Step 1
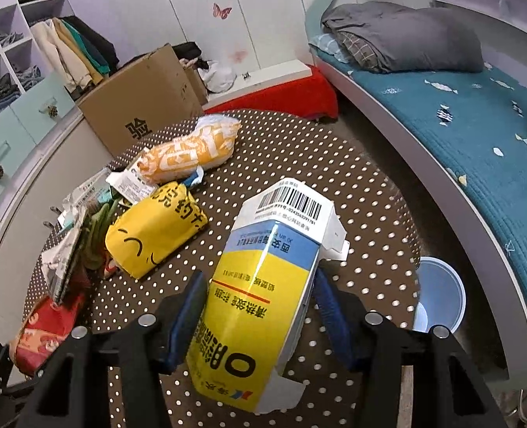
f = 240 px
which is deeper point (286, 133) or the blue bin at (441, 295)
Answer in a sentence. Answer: The blue bin at (441, 295) is the more distant one.
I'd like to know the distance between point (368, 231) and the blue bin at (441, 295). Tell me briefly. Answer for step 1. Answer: ~63.2 cm
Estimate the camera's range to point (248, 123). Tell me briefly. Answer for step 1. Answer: About 32.6 cm from the camera.
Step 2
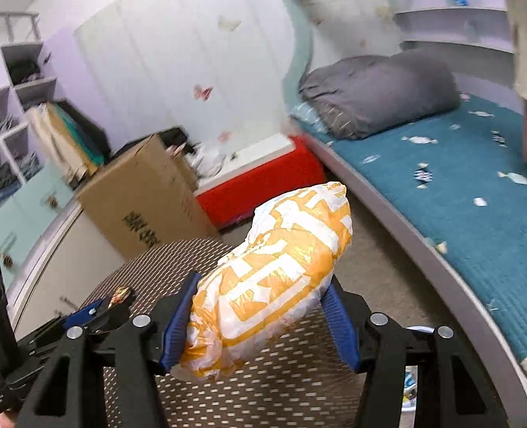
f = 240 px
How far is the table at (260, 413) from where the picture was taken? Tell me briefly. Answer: Depth: 17.6 cm.
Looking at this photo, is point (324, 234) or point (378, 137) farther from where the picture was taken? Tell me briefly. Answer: Looks like point (378, 137).
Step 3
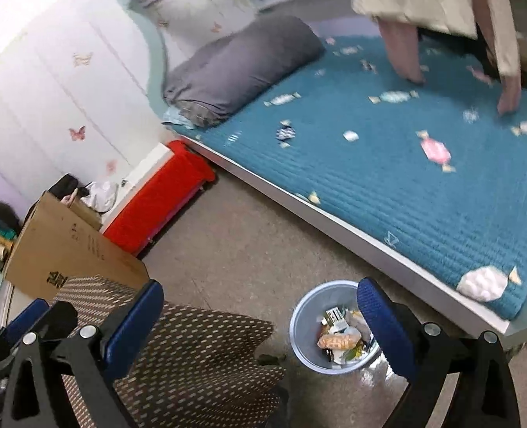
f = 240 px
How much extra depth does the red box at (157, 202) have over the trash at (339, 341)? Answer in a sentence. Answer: My estimate is 79.0 cm.
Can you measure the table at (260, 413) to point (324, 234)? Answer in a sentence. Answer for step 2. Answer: That's roughly 20.3 cm.
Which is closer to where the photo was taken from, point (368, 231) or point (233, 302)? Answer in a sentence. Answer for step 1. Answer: Point (233, 302) sits closer.
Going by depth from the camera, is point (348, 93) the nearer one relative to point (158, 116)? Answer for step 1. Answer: No.
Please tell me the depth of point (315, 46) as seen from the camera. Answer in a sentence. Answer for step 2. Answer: It's about 135.7 cm away.
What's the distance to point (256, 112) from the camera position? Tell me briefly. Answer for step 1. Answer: Around 33.8 cm.
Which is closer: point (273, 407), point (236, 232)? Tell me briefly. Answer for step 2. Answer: Point (273, 407), I think.
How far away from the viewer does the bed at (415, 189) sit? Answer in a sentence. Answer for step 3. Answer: The camera is 45.1 cm from the bed at (415, 189).
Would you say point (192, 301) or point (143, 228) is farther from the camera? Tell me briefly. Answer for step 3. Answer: point (143, 228)
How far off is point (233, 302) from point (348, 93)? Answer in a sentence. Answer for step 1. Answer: I'd say 129.2 cm.
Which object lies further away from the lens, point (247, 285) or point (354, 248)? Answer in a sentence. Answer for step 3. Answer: It would be point (247, 285).
